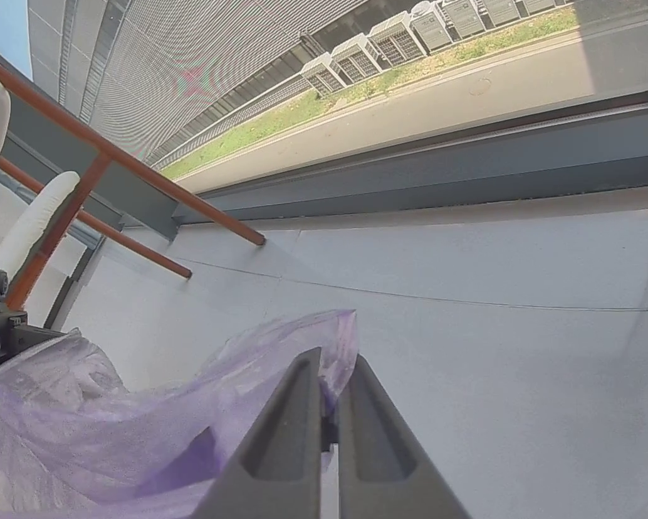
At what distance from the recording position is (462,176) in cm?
38.5

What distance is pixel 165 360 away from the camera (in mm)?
822

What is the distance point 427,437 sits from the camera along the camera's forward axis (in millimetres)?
341

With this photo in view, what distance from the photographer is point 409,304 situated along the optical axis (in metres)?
0.430

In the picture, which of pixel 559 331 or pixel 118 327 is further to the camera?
pixel 118 327

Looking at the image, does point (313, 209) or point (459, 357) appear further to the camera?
point (313, 209)

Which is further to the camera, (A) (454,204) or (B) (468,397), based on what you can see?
(A) (454,204)

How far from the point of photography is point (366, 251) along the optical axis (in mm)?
521

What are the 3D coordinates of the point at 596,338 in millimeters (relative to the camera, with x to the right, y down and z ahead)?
(260, 89, 260)

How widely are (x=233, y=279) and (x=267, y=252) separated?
11.6 centimetres

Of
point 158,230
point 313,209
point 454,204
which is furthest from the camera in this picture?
point 158,230

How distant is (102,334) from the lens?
4.470ft

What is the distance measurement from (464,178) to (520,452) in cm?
31.1

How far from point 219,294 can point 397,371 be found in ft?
1.679

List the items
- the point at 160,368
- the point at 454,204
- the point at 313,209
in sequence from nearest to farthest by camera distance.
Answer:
the point at 454,204 < the point at 313,209 < the point at 160,368

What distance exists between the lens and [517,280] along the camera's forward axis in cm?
34.1

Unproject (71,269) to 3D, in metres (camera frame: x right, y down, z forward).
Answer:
(-2.295, 0.190, 2.563)

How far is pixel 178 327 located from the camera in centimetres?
84.8

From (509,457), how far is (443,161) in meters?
0.360

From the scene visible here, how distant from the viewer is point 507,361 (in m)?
0.315

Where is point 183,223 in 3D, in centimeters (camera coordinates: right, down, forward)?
(-54.3, -12.6, 119.6)

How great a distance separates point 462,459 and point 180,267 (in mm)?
835

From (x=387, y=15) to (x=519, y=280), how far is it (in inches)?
14.50
